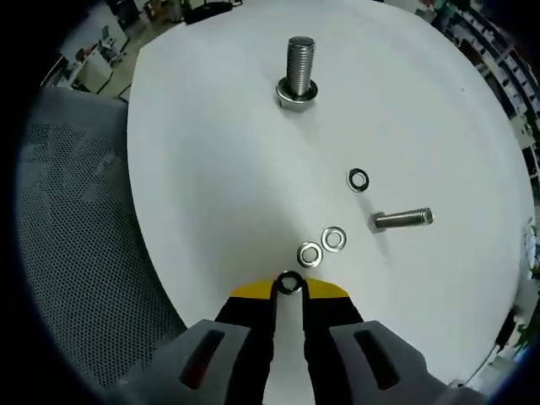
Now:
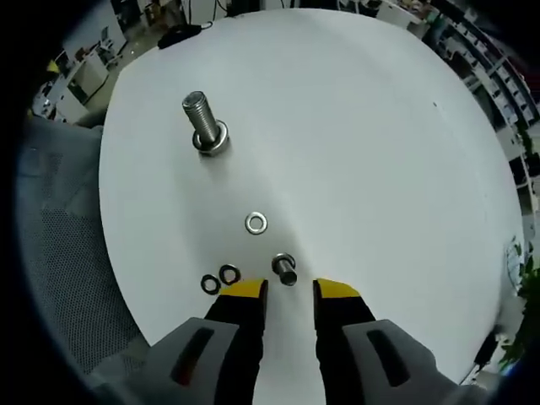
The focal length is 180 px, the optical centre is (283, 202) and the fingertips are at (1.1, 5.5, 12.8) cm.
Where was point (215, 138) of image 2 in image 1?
[306, 92]
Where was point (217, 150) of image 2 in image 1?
[304, 105]
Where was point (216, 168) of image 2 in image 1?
[303, 123]
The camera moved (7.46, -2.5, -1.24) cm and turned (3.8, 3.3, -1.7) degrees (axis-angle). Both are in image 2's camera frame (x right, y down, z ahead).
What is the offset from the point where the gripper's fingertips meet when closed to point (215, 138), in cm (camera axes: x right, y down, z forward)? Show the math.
Same point in image 1: (306, 92)
Lens distortion: too large to triangulate
Depth ≈ 14.9 cm
Right of the camera ≈ -6.2 cm
Down from the camera ≈ -5.9 cm
Offset = (right, down, depth) - fingertips = (-6.2, -5.9, 14.9) - (1.1, 5.5, 12.8) = (-7.3, -11.4, 2.1) cm
Would closing now pinch that exact spot? no
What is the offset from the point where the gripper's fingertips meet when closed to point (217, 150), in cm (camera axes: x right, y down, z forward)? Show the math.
Same point in image 1: (304, 105)
Lens distortion: too large to triangulate
Depth ≈ 15.5 cm
Right of the camera ≈ -6.2 cm
Down from the camera ≈ -4.9 cm
Offset = (right, down, depth) - fingertips = (-6.2, -4.9, 15.5) - (1.1, 5.5, 12.8) = (-7.3, -10.4, 2.7) cm
Would closing now pinch that exact spot? no
